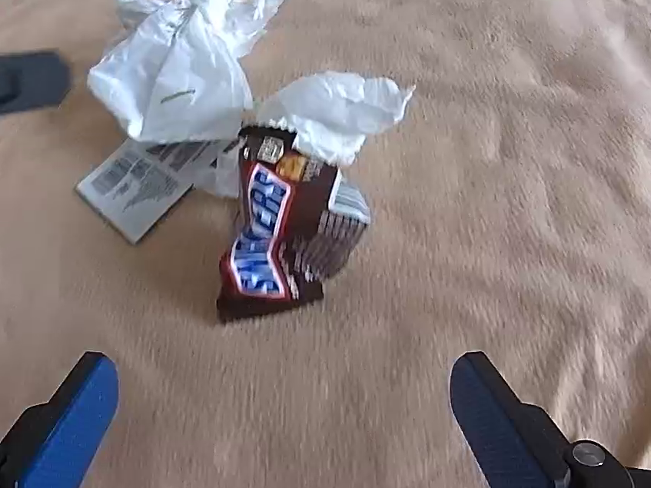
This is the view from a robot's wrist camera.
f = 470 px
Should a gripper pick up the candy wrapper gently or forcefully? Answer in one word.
Gently
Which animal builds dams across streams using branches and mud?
The beaver builds dams from branches and mud.
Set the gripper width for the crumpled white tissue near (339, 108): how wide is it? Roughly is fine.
45 millimetres
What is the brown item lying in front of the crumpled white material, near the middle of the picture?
It is a Snickers wrapper.
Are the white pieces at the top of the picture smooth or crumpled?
Crumpled and wrinkled
